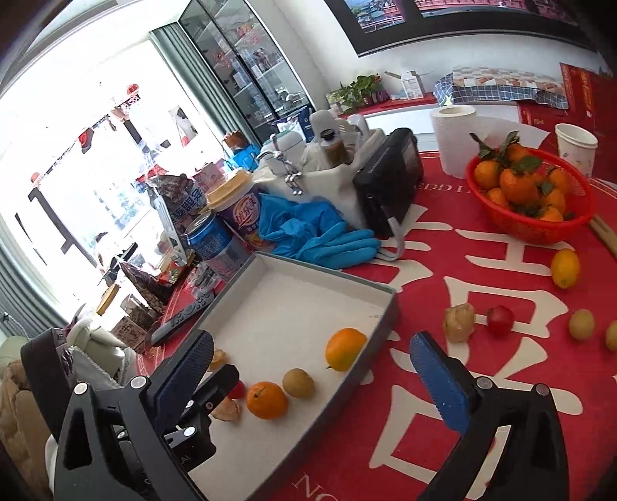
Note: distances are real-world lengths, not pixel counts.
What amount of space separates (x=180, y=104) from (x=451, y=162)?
361.8cm

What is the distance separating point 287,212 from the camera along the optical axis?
330 mm

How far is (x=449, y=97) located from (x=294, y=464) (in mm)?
1537

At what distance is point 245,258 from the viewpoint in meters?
0.355

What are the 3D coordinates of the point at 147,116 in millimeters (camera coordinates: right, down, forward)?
(-2427, -2183, 2390)

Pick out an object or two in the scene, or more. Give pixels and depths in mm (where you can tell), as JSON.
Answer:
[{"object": "yellow-orange fruit", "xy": [345, 348], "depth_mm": 169}, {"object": "husked fruit", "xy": [459, 322], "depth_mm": 146}, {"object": "lemon", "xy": [565, 268]}, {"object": "green-brown fruit", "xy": [298, 382], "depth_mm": 174}, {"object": "green fruit", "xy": [581, 324]}, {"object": "red fruit", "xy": [500, 320], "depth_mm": 133}]

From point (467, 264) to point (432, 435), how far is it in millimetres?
160

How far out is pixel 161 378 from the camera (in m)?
0.066

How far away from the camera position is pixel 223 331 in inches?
11.44

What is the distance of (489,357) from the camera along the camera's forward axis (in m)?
0.133

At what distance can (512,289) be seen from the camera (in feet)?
0.508

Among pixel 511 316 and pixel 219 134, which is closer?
pixel 511 316

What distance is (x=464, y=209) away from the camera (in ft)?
0.805

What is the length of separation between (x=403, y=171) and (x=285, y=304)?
218mm

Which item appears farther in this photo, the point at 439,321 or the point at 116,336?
the point at 116,336

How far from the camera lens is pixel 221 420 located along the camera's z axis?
195mm

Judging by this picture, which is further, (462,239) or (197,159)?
(197,159)

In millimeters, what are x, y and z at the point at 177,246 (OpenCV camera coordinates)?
(-286, -37, 453)
